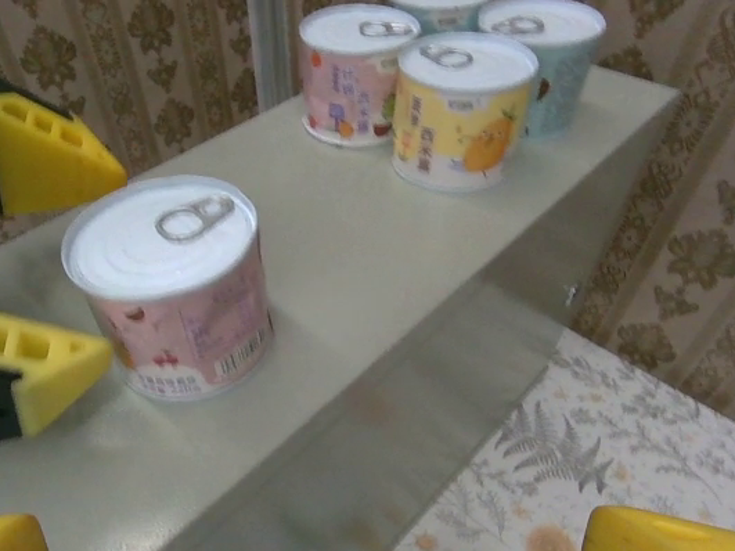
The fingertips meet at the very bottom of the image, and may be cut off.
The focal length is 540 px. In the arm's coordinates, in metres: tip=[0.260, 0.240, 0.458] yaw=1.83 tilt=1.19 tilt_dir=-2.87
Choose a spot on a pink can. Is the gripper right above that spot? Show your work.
Pink can: at (173, 284)
Where the gripper would land: below the picture
Gap right in the picture ≈ -0.049 m
Gap up in the picture ≈ 0.105 m
Picture right, in the arm's axes = (cos(yaw), sin(yaw)) = (cos(1.83), sin(1.83)) = (-0.256, 0.967)
Picture up, in the arm's axes = (-sin(yaw), cos(yaw)) = (-0.967, -0.256)
Move = gap right · picture right + gap up · picture up = -0.049 · (-0.256, 0.967) + 0.105 · (-0.967, -0.256) = (-0.089, -0.074) m
Goal = tip + move = (0.260, 0.240) + (-0.089, -0.074) = (0.171, 0.166) m
Distance to move = √((-0.089)² + (-0.074)²) = 0.116 m
Lined up (within 0.02 m)? 0.116 ≥ 0.02, so no
